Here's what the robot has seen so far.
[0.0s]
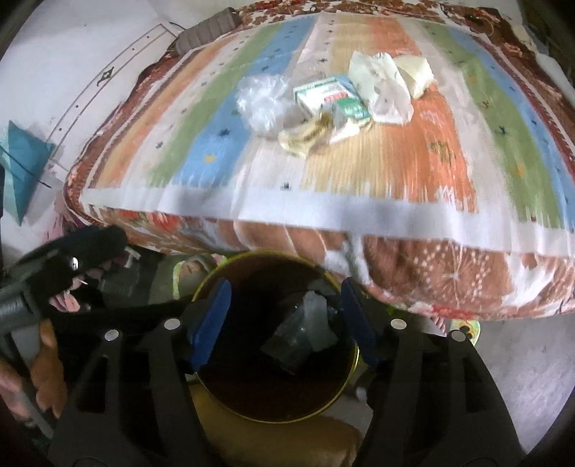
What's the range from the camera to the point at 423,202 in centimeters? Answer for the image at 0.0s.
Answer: 20.4
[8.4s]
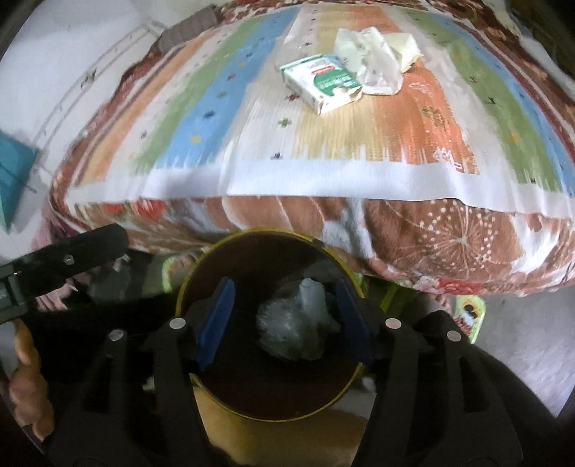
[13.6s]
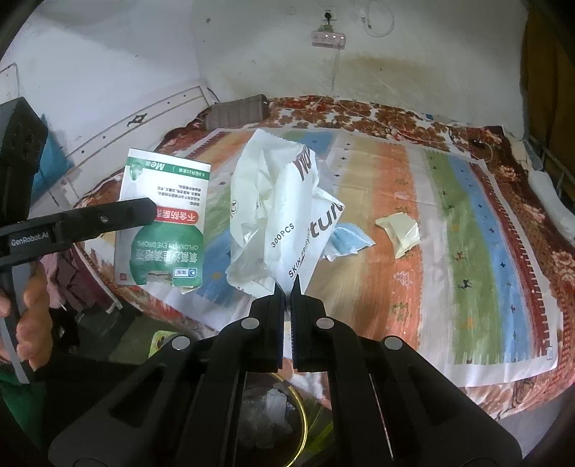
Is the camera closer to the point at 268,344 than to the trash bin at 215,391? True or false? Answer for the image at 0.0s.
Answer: false
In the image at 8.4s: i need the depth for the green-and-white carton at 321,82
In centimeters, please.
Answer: 23.3
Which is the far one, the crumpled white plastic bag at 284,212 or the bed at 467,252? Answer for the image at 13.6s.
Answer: bed
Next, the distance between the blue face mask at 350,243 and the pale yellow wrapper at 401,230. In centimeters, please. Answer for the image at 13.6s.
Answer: 10.3
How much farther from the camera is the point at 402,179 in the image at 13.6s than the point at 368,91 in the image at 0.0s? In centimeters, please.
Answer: 33.2
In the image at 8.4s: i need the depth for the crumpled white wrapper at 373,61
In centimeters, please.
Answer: 21.3
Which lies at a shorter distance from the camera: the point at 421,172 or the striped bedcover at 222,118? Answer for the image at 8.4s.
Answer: point at 421,172
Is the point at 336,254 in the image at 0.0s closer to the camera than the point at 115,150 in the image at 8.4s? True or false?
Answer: true
